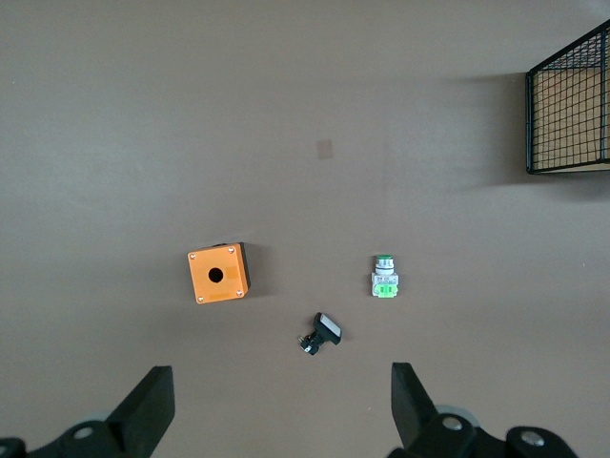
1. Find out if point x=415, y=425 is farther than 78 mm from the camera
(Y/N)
Y
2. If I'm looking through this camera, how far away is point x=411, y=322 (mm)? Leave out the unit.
601
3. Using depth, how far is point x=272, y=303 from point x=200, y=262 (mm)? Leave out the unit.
138
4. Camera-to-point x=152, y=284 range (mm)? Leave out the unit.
601
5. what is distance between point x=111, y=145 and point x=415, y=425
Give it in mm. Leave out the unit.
616
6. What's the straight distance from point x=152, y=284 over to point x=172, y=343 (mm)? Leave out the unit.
103
